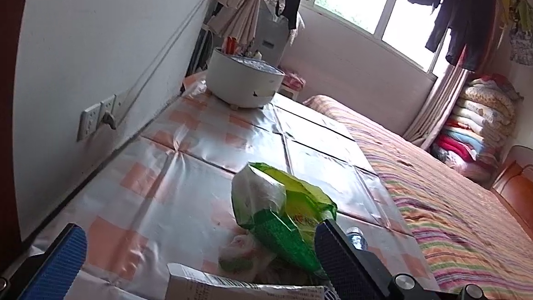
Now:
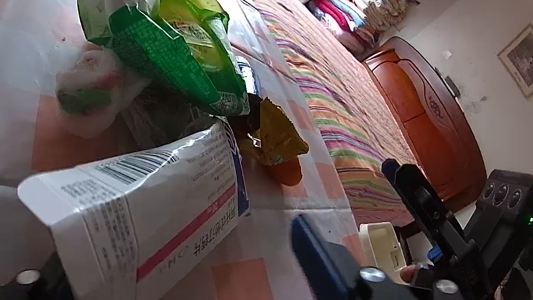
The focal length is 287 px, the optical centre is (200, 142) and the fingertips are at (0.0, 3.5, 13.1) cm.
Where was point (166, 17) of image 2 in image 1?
[290, 213]
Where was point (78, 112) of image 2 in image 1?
[231, 271]
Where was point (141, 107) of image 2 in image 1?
[272, 270]
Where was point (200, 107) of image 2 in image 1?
[311, 270]
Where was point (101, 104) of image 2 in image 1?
[246, 268]
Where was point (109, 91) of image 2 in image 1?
[251, 260]
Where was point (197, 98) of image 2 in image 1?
[305, 268]
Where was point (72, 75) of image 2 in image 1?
[229, 250]
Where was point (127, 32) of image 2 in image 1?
[264, 225]
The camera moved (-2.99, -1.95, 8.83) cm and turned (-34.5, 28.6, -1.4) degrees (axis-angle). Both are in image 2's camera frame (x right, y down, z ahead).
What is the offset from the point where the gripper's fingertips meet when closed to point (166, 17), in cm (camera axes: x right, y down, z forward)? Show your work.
Same point in image 1: (290, 213)
Lens distortion: too large to triangulate
Depth by eye ≈ 16.7 cm
Right of the camera ≈ -2.1 cm
Down from the camera ≈ -7.8 cm
Offset = (right, down, depth) - fingertips = (-2.1, -7.8, 16.7) - (0.0, 3.5, 13.1) = (-2.1, -11.3, 3.6) cm
Between the fingers? no
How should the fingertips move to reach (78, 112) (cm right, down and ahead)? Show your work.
Same point in image 1: (231, 271)
Lens distortion: too large to triangulate
Depth by eye ≈ 12.8 cm
Right of the camera ≈ -5.8 cm
Down from the camera ≈ -1.4 cm
Offset = (right, down, depth) - fingertips = (-5.8, -1.4, 12.8) - (0.0, 3.5, 13.1) = (-5.8, -4.9, -0.3) cm
Between the fingers? no
